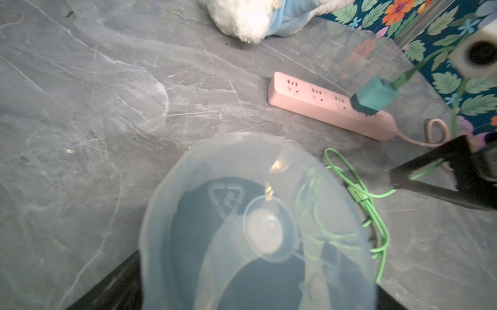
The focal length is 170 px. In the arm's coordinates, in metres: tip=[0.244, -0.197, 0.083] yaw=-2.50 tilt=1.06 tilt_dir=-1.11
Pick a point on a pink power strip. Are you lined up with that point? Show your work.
Pink power strip: pixel (317, 107)
Spot straight below the gripper: (215, 261)
Error right in the picture: about 0.137 m
Error up in the picture: about 0.191 m
Picture right, in the arm's axes = (cos(yaw), sin(yaw)) = (cos(-2.50), sin(-2.50)) = (-0.801, -0.598)
Picture up, in the arm's axes = (-sin(yaw), cos(yaw)) = (0.598, -0.801)
Move = error right * picture right + error up * picture up = 0.137 * (-0.801, -0.598) + 0.191 * (0.598, -0.801) = (0.004, -0.235) m
Target = tip + move = (0.244, -0.197) + (0.004, -0.235) = (0.248, -0.432) m
Distance to move = sqrt(0.004^2 + (-0.235)^2) = 0.235 m
Lined up (within 0.02 m)? 0.235 >= 0.02, so no
